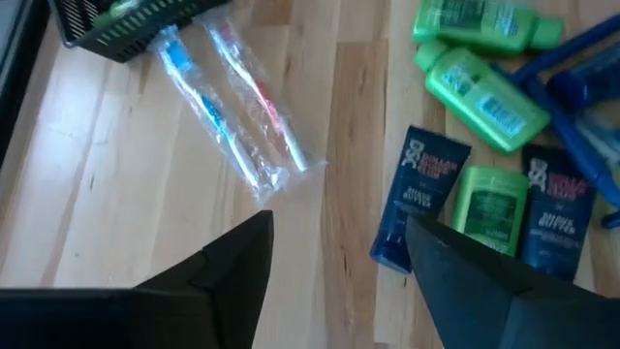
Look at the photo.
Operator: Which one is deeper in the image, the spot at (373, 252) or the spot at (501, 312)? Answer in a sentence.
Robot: The spot at (373, 252) sits farther back.
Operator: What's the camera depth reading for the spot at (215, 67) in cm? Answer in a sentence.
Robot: It's roughly 28.1 centimeters from the lens.
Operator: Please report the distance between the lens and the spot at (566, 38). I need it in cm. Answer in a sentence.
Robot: Its depth is about 23.1 centimeters.
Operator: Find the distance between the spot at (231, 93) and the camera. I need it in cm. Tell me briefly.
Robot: About 27.0 centimeters.
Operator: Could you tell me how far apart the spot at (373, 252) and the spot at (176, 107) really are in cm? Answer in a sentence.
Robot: That's roughly 21.2 centimeters.
